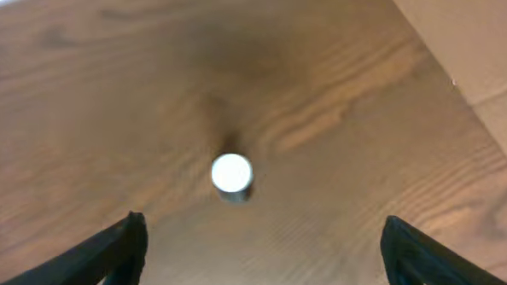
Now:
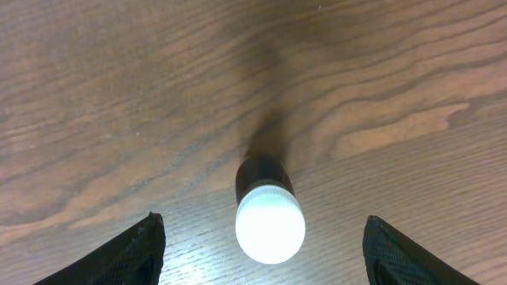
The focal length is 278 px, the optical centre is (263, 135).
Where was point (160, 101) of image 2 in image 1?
[153, 145]
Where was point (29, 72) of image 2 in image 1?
[59, 146]
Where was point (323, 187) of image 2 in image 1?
[273, 175]
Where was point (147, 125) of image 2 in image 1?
[147, 162]
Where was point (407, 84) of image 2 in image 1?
[308, 100]
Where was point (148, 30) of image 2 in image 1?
[138, 103]
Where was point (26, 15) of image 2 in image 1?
[55, 111]
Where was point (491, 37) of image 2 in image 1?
[348, 64]
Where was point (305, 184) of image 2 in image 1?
[262, 176]
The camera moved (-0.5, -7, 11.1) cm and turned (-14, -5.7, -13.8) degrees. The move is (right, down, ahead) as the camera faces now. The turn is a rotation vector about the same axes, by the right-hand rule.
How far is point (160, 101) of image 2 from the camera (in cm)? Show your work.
In image 1: (153, 145)
Lens distortion: small
With the camera's turn undone = (153, 145) rotated by (14, 5.7, 13.8) degrees = (190, 54)
Parallax in y = 54 - 101 = -47 px
Pixels from centre = 54 - 135 = -81 px
Depth = (focal length · move down - pixels from centre · move ahead) / parallax = (278 · (-7) - (-81) · 11.1) / (-47) = (-1946 - (-899.1)) / (-47) = -1046.9 / (-47) = 22.3 cm
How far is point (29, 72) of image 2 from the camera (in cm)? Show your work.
In image 1: (59, 146)
Lens distortion: small
With the camera's turn undone = (59, 146) rotated by (14, 5.7, 13.8) degrees = (103, 34)
Parallax in x = 103 - 29 = 74 px
Pixels from centre = 103 - 263 = -160 px
Depth = (focal length · move right - pixels from centre · move ahead) / parallax = (278 · (-0.5) - (-160) · 11.1) / 74 = (-139 - (-1776)) / 74 = 1637 / 74 = 22.1 cm
